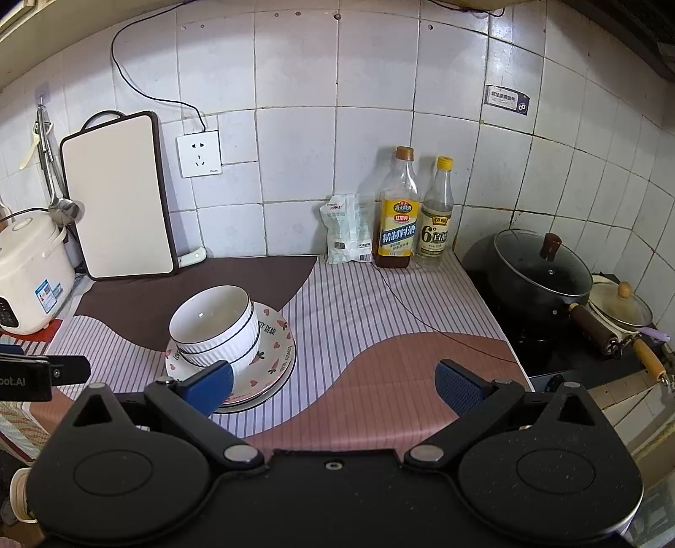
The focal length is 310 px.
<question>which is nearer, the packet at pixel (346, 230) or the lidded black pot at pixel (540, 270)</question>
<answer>The lidded black pot.</answer>
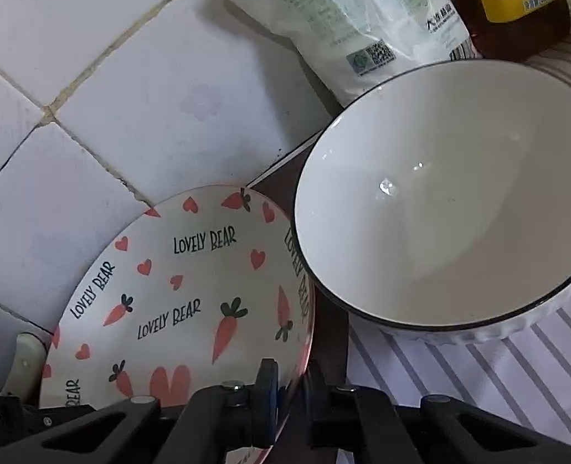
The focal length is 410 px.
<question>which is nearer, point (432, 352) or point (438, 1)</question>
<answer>Point (432, 352).</answer>
